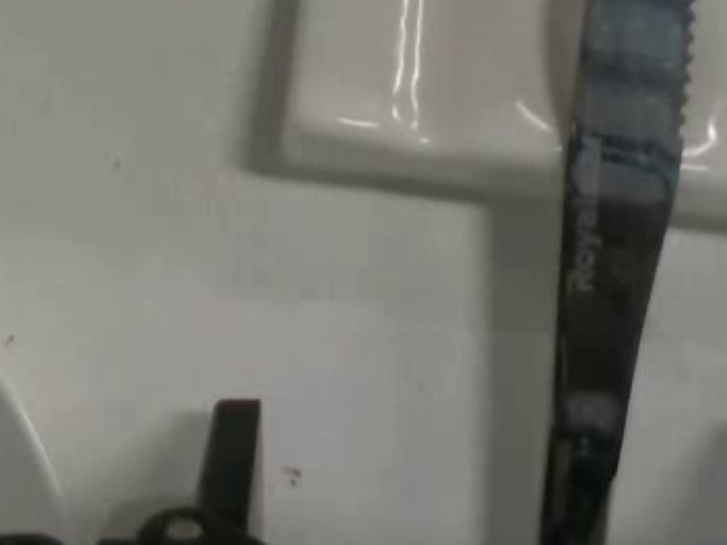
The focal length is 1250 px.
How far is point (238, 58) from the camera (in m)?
0.20
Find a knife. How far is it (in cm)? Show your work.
Pixel: (624, 139)
Edges: (567, 179), (674, 191)
Size in pixels = √((674 - 567)² + (191 - 179)²) = 108 px
Real size ≈ 1.6 cm
Depth = focal length · real size / size in pixels = 1250 · 1.6 / 108 = 18.5 cm
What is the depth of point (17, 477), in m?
0.17
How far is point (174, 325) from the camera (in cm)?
19.5
